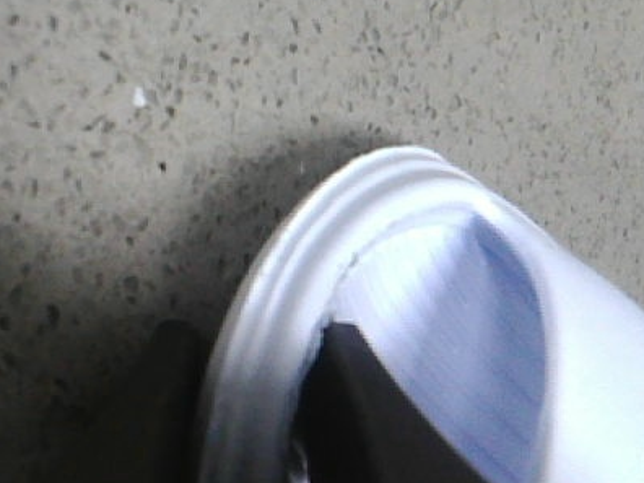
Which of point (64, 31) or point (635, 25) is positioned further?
point (635, 25)

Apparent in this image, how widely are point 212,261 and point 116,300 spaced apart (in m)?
0.019

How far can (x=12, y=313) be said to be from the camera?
0.361 feet

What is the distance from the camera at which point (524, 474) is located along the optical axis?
0.121 metres

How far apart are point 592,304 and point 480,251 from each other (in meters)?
0.020

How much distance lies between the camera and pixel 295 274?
10.3 cm

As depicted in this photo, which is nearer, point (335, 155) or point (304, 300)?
point (304, 300)

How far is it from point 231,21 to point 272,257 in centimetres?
5.0

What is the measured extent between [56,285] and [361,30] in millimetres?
79

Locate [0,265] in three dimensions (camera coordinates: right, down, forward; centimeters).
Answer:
(-4.4, 0.3, 10.8)

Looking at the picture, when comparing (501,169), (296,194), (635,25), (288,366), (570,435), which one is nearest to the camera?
(288,366)

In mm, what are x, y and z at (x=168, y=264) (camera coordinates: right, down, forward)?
(-25, 4, 128)

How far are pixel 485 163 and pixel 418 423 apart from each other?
110 millimetres

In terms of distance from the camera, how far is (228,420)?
0.097m

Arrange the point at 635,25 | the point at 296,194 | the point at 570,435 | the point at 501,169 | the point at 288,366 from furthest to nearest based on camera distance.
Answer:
the point at 635,25, the point at 501,169, the point at 296,194, the point at 570,435, the point at 288,366

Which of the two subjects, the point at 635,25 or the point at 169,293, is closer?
the point at 169,293

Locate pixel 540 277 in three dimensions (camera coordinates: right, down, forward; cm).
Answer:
(3.5, 0.6, 13.5)

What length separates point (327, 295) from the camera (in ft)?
0.349

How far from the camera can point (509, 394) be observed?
0.130m

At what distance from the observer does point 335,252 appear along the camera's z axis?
10.8cm

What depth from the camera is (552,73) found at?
208 millimetres

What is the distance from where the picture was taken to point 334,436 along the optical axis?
0.340ft

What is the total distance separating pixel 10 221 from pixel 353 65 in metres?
0.075
